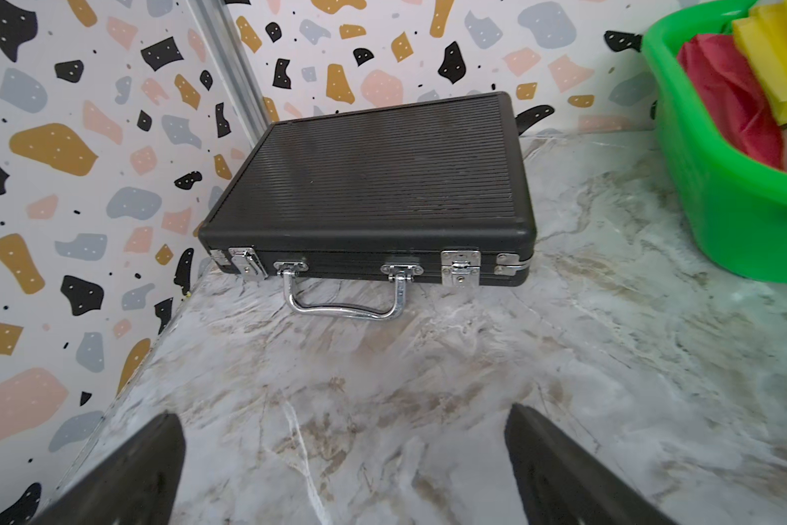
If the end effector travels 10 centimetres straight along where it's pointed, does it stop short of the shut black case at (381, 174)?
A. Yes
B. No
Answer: A.
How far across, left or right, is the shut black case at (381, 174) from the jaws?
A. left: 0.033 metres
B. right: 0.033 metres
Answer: B.
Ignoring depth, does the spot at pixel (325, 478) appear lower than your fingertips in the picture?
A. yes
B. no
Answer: A.
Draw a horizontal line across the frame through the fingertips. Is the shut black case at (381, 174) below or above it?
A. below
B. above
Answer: B.
